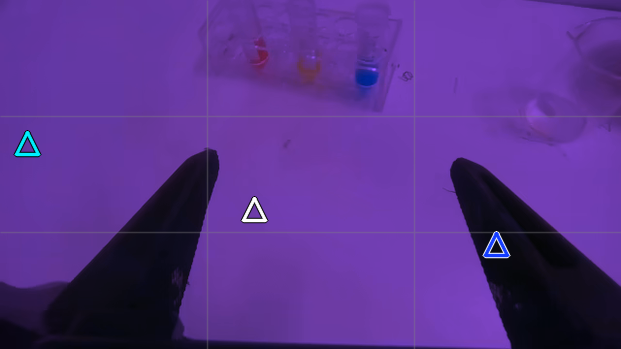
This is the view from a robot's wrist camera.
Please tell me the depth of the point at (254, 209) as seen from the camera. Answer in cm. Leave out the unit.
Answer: 35.9
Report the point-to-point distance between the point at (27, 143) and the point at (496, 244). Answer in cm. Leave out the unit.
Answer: 57.3
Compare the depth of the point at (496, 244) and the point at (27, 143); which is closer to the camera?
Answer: point at (496, 244)
